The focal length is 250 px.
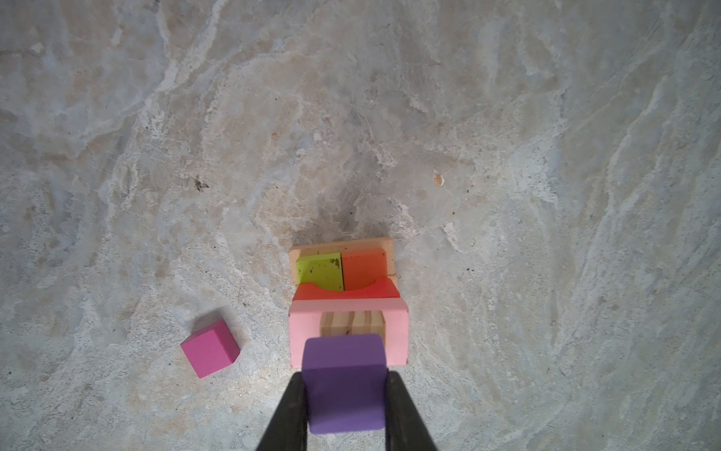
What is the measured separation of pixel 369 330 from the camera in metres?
0.113

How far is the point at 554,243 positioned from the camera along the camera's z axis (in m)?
0.198

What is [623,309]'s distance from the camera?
208 mm

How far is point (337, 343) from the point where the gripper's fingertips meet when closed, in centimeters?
1.5

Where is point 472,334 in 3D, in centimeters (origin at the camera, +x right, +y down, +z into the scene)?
(10.3, 7.1, 20.9)

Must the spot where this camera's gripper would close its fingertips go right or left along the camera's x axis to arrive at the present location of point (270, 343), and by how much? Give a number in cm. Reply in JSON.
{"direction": "left", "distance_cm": 6.2}

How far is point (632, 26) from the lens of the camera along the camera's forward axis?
0.575ft

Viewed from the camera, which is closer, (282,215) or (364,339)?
(364,339)

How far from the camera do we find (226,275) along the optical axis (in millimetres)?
197

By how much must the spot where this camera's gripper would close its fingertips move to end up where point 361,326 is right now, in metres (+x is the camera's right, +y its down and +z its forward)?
(0.007, -0.016, 0.019)

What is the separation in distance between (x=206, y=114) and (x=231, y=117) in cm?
1.7

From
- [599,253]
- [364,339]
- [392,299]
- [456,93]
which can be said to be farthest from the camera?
[599,253]

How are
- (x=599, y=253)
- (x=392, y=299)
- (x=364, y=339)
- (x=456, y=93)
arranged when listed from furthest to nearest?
(x=599, y=253) > (x=456, y=93) > (x=392, y=299) > (x=364, y=339)

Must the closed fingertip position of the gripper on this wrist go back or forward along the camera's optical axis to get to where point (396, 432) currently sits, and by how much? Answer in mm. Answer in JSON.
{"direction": "back", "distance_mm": 29}

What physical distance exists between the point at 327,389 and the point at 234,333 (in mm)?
147

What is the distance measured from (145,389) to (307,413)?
209 millimetres

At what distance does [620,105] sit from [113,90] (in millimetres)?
358

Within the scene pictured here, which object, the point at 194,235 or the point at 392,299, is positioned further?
the point at 194,235

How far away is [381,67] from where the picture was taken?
17.6 cm

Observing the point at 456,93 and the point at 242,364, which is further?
the point at 242,364

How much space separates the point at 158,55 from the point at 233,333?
0.194m

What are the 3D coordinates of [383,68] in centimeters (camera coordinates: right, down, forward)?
(2.5, -11.3, 17.6)

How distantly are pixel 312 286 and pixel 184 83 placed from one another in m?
0.159

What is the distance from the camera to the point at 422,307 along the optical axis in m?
0.205

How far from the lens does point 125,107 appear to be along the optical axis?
0.177 metres

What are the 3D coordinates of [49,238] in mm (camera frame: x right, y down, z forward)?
(-224, -4, 190)

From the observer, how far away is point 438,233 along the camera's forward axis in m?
0.195
